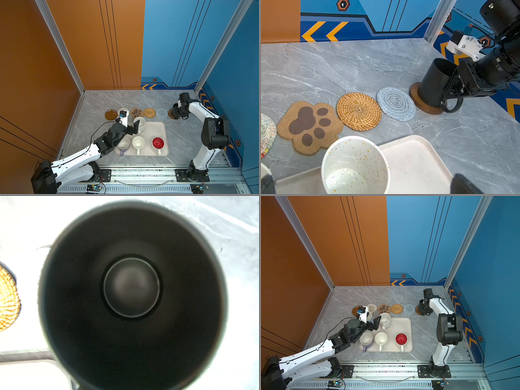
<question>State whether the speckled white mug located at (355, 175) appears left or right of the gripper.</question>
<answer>left</answer>
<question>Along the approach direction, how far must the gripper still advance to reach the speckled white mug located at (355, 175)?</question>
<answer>150 mm</answer>
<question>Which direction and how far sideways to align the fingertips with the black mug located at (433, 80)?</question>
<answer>180 mm right</answer>
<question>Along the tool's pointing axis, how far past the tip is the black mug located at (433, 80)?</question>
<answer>344 mm</answer>
